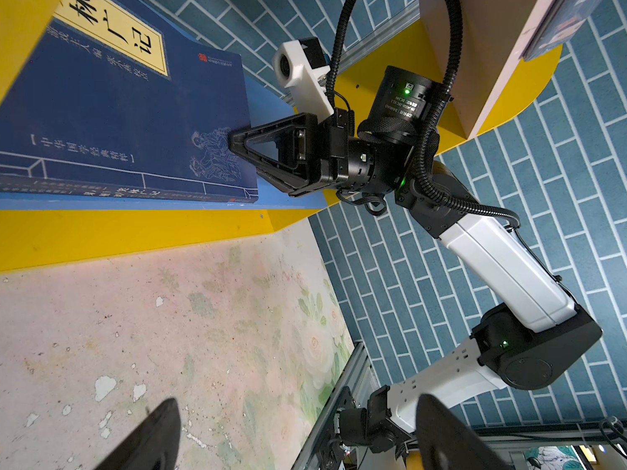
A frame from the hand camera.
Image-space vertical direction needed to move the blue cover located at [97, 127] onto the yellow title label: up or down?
up
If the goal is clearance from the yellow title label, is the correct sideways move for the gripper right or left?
right
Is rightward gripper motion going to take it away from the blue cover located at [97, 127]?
yes
